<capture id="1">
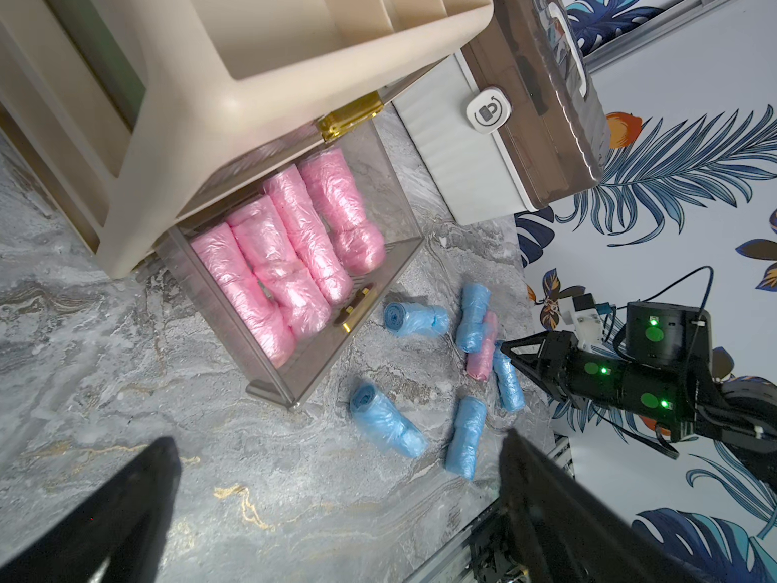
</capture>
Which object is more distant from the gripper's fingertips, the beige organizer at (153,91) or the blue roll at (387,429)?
the blue roll
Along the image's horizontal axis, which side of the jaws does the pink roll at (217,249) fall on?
left
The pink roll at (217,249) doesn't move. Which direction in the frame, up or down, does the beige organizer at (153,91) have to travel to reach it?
down
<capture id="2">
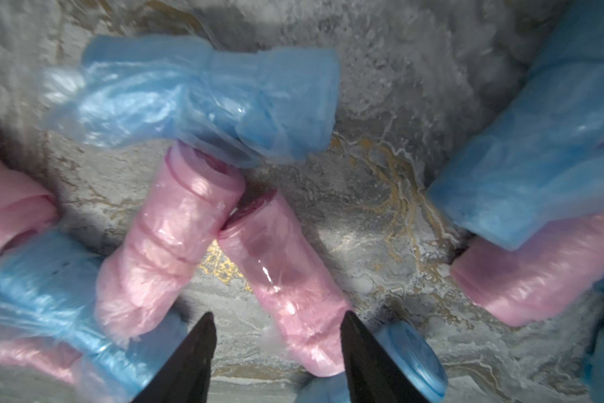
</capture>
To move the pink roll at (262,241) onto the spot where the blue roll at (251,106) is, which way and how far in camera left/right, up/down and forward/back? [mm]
2 millimeters left, 50 millimeters up, 23 millimeters back
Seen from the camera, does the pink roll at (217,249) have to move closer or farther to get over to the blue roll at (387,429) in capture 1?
farther
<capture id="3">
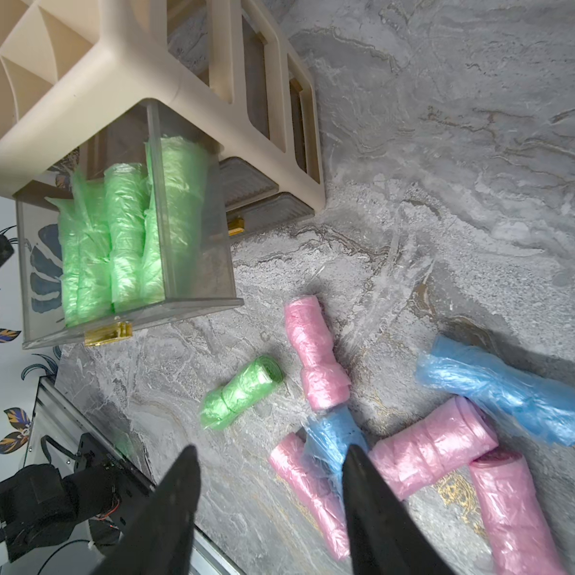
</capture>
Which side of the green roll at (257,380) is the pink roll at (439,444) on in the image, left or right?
right
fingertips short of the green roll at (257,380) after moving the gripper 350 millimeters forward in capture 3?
no
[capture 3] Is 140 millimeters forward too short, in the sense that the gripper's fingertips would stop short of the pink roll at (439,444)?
no
